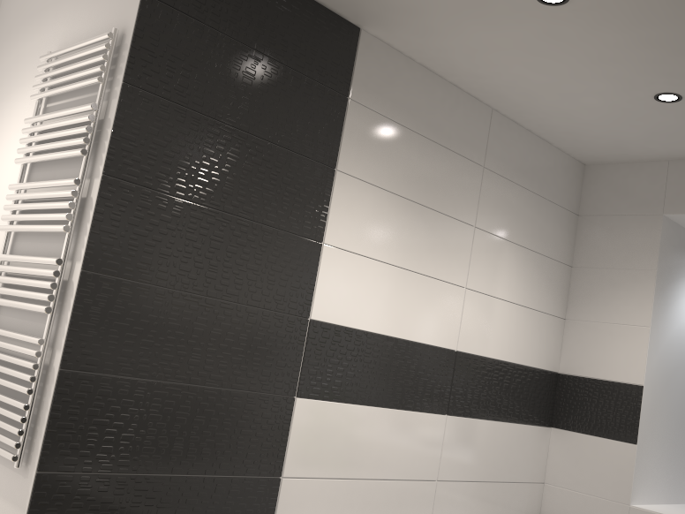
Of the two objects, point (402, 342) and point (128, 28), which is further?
point (402, 342)

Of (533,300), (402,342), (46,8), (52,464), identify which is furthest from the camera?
(533,300)

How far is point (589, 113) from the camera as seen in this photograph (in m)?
3.45

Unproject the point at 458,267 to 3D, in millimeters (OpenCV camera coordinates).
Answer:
(509, 44, 3435)

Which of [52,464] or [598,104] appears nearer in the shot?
[52,464]

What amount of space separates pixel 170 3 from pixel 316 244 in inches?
37.7

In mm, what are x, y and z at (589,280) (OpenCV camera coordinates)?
(1275, 121, 4048)

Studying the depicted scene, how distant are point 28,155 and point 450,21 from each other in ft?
5.02

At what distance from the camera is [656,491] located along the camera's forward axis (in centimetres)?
387

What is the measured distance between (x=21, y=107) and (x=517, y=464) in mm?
2720

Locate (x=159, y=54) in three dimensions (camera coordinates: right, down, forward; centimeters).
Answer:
(-55, -61, 235)

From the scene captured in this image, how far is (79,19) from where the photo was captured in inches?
102

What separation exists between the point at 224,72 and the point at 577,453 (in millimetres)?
2598

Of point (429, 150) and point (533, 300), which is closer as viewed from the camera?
point (429, 150)

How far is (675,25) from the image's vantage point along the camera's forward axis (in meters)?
2.54

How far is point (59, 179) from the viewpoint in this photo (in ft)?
7.59

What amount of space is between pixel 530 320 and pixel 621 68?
4.53 feet

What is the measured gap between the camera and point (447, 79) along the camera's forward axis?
10.9 feet

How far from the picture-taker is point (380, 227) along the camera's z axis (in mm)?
3072

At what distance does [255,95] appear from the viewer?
8.59 feet

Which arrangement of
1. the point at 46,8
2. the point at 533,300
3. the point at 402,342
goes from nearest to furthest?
the point at 46,8 → the point at 402,342 → the point at 533,300

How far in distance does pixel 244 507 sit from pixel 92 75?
4.89ft

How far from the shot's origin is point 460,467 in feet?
11.4
